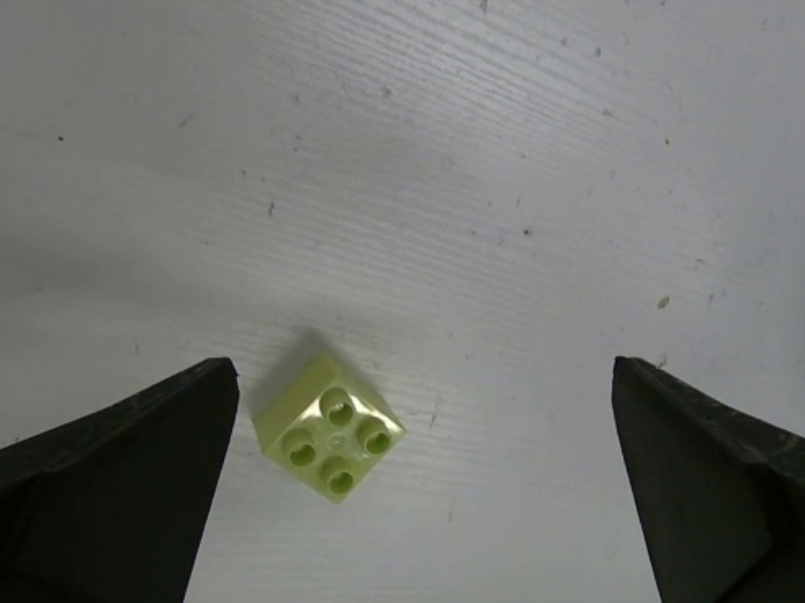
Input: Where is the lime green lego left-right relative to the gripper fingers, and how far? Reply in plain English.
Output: It comes to 2.8 centimeters to the left.
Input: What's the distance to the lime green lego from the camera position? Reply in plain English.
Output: It's about 18.8 centimeters away.
